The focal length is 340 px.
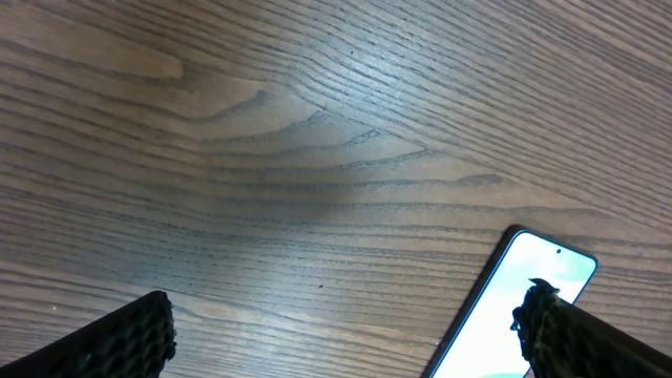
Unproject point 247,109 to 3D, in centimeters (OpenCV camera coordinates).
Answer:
(-4.6, -4.1, 17.3)

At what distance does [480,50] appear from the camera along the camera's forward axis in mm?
184

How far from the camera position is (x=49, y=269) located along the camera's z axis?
179 millimetres

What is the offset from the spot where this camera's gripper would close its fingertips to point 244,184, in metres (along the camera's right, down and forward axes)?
(-0.050, -0.037, 0.088)

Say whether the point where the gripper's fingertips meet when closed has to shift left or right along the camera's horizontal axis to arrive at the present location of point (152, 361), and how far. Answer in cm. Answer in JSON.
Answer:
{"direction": "left", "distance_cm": 4.5}

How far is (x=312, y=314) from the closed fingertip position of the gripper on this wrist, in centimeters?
12.8

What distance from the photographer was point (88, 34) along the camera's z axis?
5.99 inches

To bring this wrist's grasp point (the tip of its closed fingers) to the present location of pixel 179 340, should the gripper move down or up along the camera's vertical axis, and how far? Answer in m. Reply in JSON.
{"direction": "down", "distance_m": 0.057}

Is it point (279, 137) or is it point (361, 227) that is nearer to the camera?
point (279, 137)

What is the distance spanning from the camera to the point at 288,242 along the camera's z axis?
197 mm

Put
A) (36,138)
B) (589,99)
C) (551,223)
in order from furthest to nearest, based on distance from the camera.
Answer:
(551,223)
(589,99)
(36,138)

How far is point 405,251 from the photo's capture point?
8.39 inches

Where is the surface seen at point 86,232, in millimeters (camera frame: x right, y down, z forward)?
(-132, 22, 177)

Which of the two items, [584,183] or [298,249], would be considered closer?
[298,249]

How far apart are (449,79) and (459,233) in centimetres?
9.4

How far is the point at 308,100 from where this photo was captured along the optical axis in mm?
177

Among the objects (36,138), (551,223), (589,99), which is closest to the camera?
(36,138)

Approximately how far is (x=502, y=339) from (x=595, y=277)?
0.084m

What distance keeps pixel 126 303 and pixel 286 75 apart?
0.509ft

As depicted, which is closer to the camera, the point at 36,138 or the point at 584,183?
the point at 36,138

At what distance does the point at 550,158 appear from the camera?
0.211m

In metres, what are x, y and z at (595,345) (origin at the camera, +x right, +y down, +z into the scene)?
(0.053, 0.032, 0.069)

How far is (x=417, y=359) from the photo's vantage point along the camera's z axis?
9.48 inches

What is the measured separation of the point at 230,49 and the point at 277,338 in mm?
170

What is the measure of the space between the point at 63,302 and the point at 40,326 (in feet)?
0.063

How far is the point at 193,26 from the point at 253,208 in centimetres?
9.4

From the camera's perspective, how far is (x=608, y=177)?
224 mm
